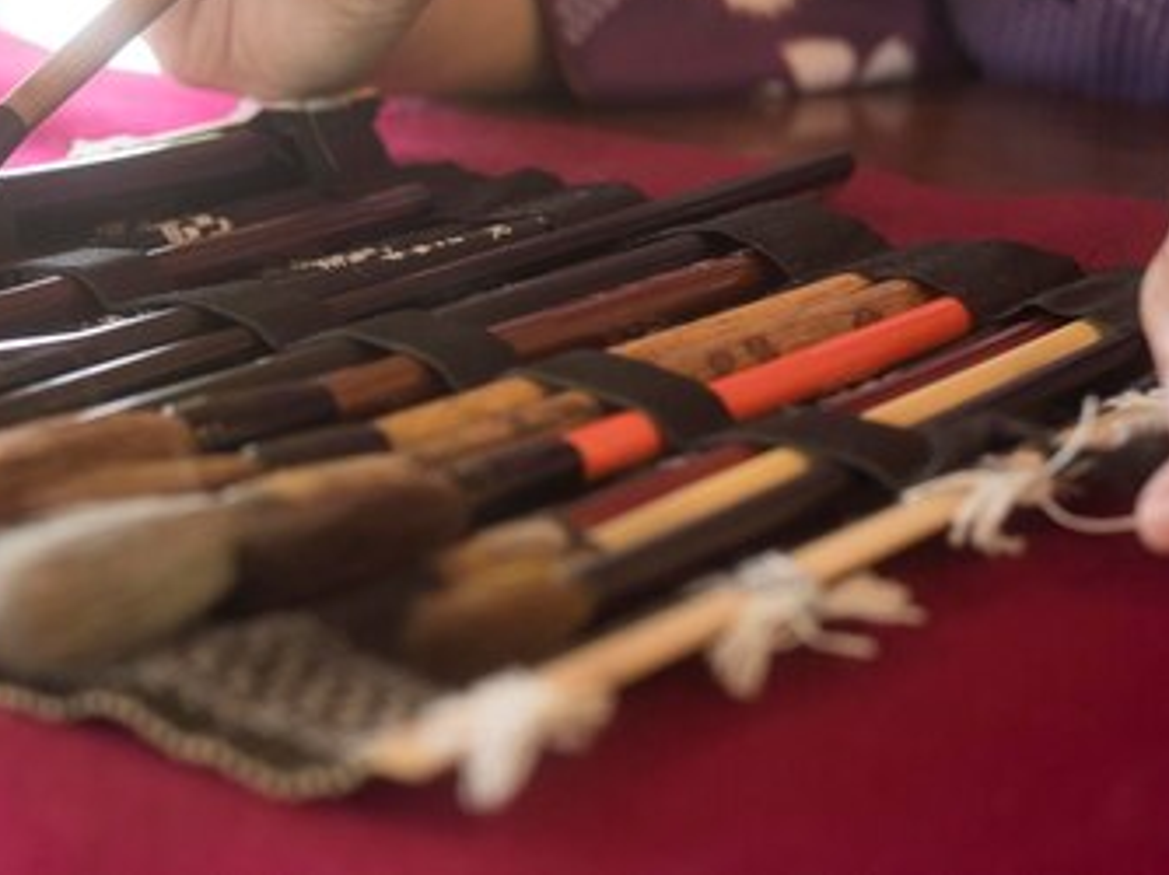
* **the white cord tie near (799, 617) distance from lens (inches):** 24
